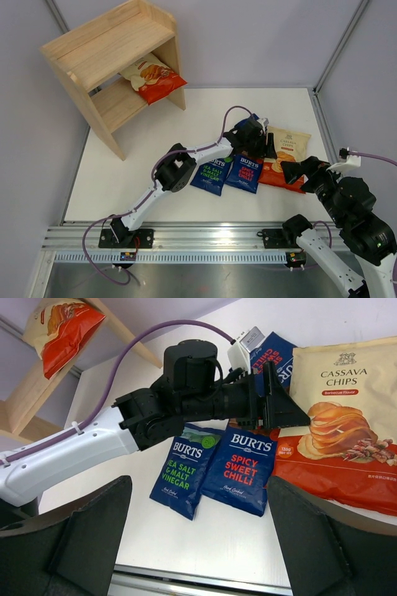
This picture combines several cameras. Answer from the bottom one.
[request] The cream-and-red Cassava Chips bag @ column 347, row 422 — how far ahead of the fingertips along the approach axis (centimeters)? Roughly is fine. Digits only.
[reply] 19
[request] How far should you strafe to line up with the cream-and-red Cassava Chips bag @ column 347, row 422 (centimeters)? Roughly is fine. Digits only. Positive means left.
[reply] -23
